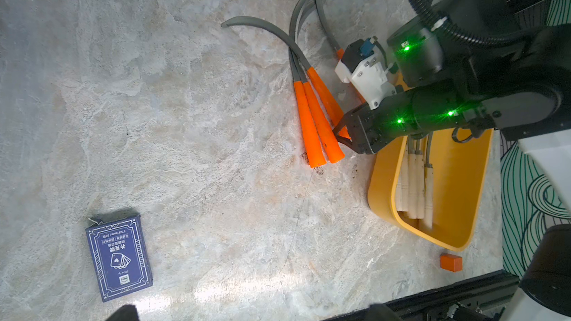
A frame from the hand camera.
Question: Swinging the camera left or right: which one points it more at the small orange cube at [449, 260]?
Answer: right

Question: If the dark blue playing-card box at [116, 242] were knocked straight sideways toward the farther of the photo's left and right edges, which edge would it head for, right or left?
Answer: right

